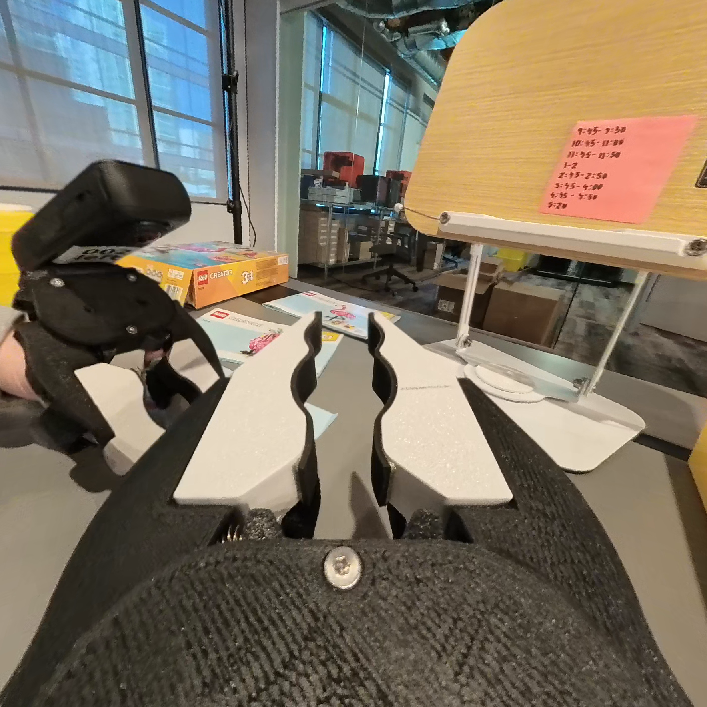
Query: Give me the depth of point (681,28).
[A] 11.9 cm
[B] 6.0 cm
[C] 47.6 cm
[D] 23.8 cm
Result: D
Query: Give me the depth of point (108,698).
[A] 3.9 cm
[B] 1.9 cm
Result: A
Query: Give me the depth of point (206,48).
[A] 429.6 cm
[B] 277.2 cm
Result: B
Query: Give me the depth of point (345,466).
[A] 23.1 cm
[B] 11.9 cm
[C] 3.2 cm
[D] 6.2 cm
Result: A
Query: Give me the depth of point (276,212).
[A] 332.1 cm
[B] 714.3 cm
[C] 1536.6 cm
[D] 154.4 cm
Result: A
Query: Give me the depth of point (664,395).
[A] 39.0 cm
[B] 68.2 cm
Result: A
